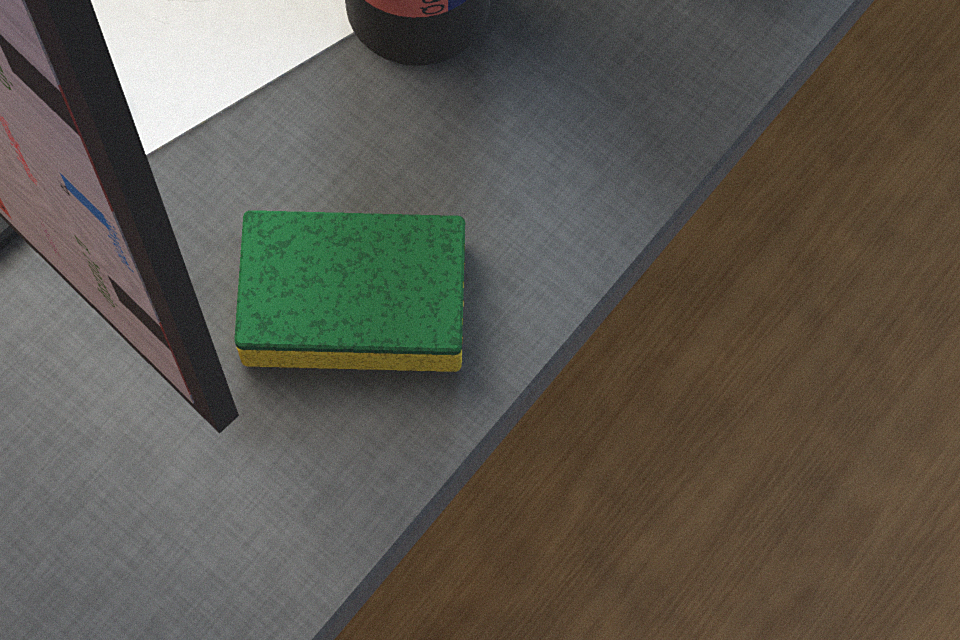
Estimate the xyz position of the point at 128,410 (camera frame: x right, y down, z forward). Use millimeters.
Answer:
(-134, 35, 718)

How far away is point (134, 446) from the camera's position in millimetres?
713

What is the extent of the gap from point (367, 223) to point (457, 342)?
0.059 metres

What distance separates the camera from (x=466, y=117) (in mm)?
763

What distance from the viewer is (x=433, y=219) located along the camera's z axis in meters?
0.719

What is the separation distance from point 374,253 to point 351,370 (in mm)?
47

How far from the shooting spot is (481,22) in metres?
0.768

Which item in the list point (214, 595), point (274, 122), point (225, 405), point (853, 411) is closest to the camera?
point (225, 405)

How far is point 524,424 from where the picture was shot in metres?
1.375

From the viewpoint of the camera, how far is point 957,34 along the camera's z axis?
1492mm

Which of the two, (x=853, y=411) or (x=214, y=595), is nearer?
(x=214, y=595)

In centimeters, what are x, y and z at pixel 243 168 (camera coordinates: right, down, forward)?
(-9.5, -6.1, 75.4)

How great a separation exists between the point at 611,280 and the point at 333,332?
11.5cm

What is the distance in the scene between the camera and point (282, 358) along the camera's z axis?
0.713 m

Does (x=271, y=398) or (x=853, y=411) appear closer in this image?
(x=271, y=398)

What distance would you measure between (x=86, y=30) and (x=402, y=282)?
0.376 metres

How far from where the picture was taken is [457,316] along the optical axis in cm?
70.5

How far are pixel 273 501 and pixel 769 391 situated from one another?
0.739 m

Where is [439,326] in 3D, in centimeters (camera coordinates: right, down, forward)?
(-1.5, 0.2, 70.4)

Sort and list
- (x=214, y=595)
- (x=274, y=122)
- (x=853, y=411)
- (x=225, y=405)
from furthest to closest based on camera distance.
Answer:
(x=853, y=411), (x=274, y=122), (x=214, y=595), (x=225, y=405)

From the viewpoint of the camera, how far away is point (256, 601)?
27.31 inches

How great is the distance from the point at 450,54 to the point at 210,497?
0.206 m

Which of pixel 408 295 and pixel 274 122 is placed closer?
pixel 408 295
